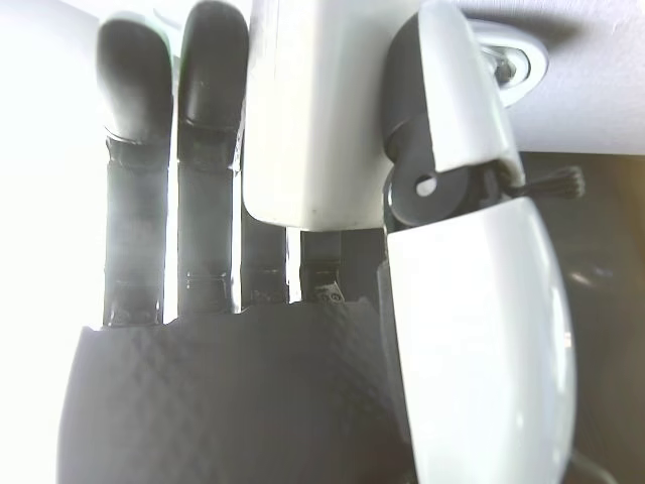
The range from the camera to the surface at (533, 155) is 57.0 cm.
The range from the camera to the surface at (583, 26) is 18.3 cm.
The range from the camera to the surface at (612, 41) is 19.8 cm.
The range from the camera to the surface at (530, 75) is 19.9 cm.
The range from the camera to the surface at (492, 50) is 18.7 cm.
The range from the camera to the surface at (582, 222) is 56.5 cm.
